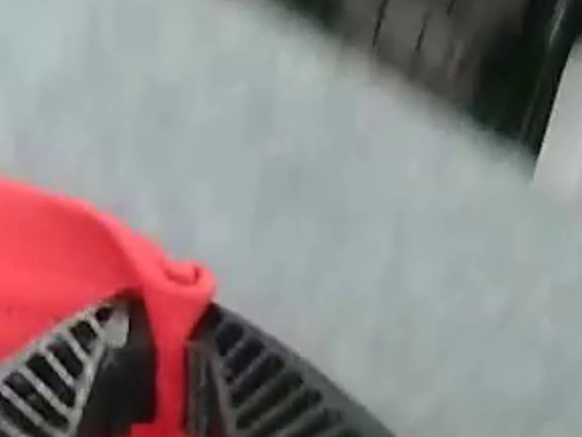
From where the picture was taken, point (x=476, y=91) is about 143.3 cm away.
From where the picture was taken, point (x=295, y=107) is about 42.4 cm away.
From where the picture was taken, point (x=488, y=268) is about 41.9 cm away.
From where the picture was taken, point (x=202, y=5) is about 43.3 cm away.
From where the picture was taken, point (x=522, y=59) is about 146.1 cm away.
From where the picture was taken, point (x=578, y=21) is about 152.8 cm away.
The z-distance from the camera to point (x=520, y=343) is 40.7 cm.
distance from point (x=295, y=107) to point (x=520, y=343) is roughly 14.7 cm
